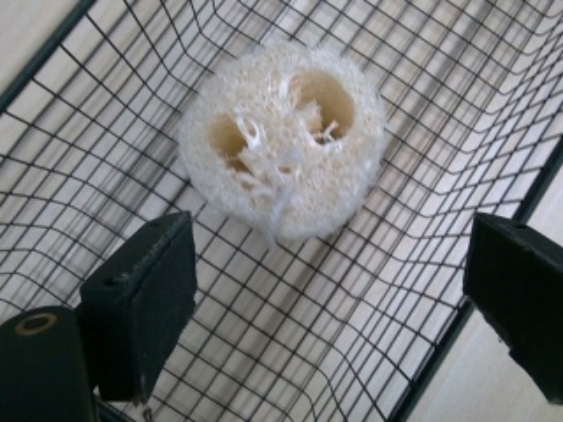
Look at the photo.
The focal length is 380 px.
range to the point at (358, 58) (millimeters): 196
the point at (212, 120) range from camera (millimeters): 113
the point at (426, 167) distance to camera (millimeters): 193
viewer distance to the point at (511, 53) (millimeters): 200
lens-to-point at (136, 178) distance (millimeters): 187
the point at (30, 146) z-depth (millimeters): 186
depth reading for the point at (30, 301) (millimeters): 181
